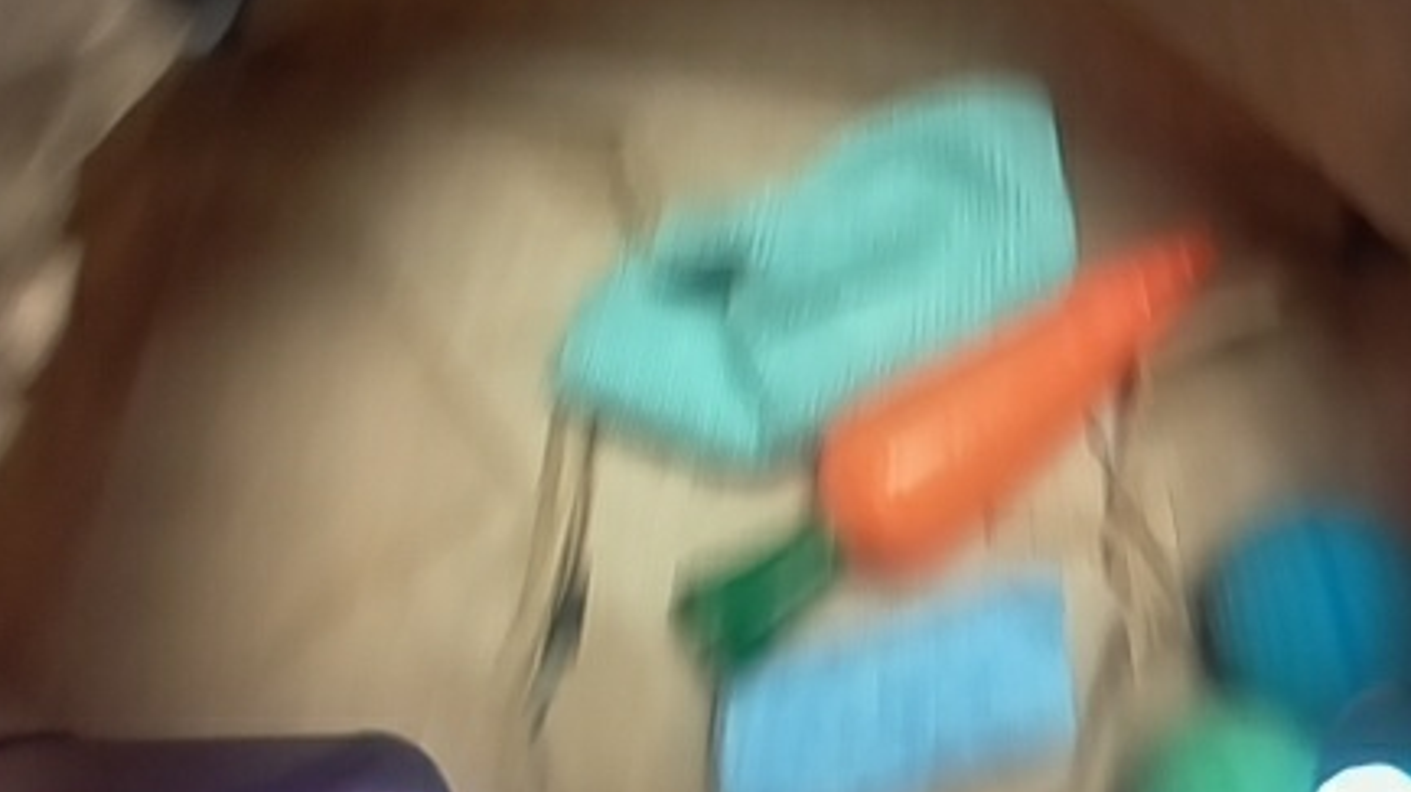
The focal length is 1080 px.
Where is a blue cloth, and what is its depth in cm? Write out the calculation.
Position in the image: (852, 728)
Edges: (717, 773), (1068, 661)
Size in the image = √((1068 − 717)² + (773 − 661)²) = 368 px
Real size ≈ 6.4 cm
Distance = focal length × real size / size in the image = 1080 × 6.4 / 368 = 18.8 cm
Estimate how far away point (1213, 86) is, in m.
0.206
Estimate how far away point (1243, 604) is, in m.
0.185
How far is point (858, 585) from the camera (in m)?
0.198
